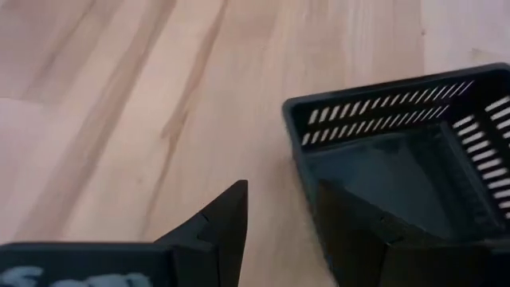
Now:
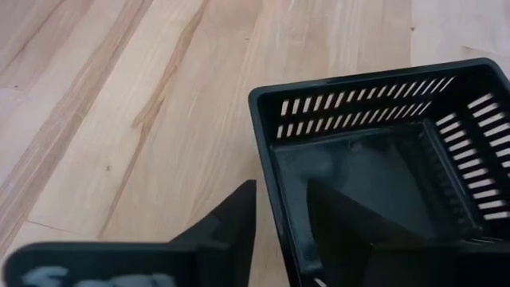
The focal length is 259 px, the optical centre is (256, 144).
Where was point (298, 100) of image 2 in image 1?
[326, 108]
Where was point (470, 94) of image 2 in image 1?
[487, 97]
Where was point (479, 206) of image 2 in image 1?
[499, 205]
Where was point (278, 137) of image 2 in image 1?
[304, 144]
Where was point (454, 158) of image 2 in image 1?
[473, 159]
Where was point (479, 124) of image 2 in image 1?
[498, 126]
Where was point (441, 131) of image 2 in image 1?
[458, 133]
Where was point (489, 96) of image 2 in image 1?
[508, 98]
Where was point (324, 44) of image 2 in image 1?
[339, 50]
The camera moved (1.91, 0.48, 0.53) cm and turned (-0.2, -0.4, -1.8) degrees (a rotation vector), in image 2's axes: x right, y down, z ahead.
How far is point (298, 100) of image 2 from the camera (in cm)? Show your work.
In image 1: (326, 108)
Lens distortion: small
With the camera's turn undone = (326, 108) rotated by (0.2, 0.4, 1.8) degrees = (329, 109)
Parallax in x = 329 - 298 = 31 px
Pixels from centre = 329 - 256 = 73 px
Depth = (focal length * move right - pixels from centre * move ahead) / parallax = (259 * 1.91 - 73 * 0.53) / 31 = (494.69 - 38.69) / 31 = 456 / 31 = 14.7 cm
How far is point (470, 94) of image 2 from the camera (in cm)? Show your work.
In image 1: (487, 97)
Lens distortion: small
With the camera's turn undone = (487, 97) rotated by (0.2, 0.4, 1.8) degrees = (492, 103)
Parallax in x = 492 - 470 = 22 px
Pixels from centre = 492 - 256 = 236 px
Depth = (focal length * move right - pixels from centre * move ahead) / parallax = (259 * 1.91 - 236 * 0.53) / 22 = (494.69 - 125.08) / 22 = 369.61 / 22 = 16.8 cm
